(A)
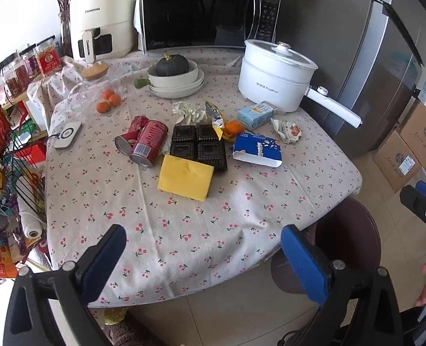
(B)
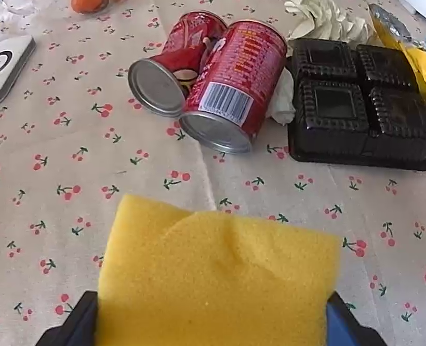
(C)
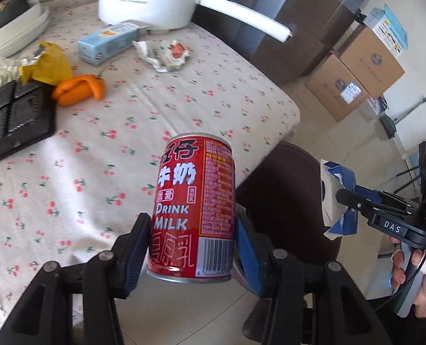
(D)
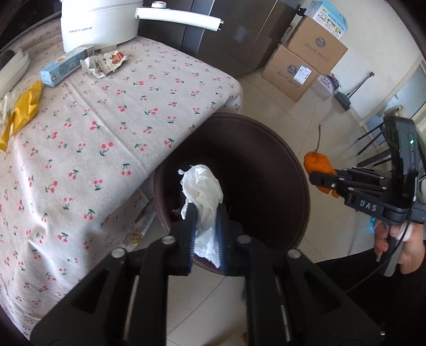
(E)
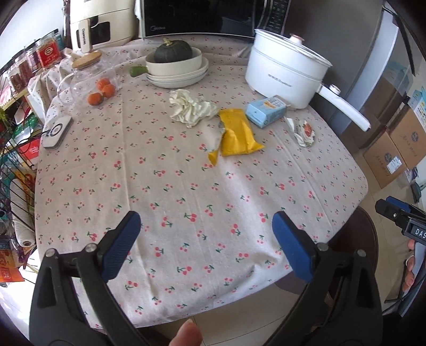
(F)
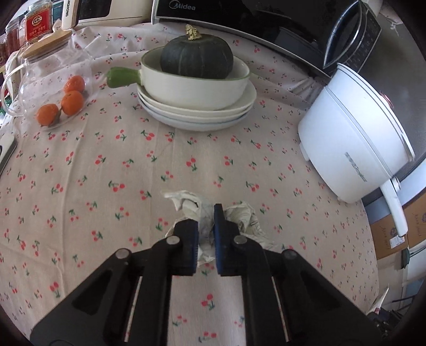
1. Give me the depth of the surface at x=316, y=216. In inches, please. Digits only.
7.5
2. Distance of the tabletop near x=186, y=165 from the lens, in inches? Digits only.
7.3
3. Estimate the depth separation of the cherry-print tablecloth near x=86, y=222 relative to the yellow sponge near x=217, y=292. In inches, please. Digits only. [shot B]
4.0
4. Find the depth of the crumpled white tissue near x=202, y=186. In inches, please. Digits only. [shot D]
5.2
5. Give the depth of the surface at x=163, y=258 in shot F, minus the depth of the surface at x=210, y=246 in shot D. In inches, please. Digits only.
-1.9
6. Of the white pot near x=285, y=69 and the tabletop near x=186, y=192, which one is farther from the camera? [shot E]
white pot
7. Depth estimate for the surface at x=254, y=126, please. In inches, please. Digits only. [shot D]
11.4
